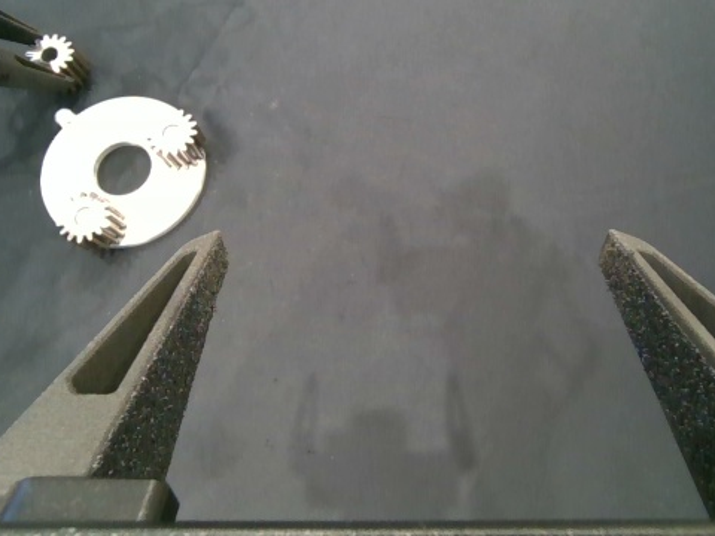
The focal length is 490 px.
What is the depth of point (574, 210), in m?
0.405
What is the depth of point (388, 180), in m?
0.414
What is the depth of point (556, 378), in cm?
36.9
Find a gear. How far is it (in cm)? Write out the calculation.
Pixel: (91, 224)
Endpoints: (86, 241), (105, 199)
Size in pixels = √((105 - 86)² + (241 - 199)²) = 46 px
Real size ≈ 3.9 cm
Distance = focal length × real size / size in pixels = 490 × 3.9 / 46 = 41.5 cm
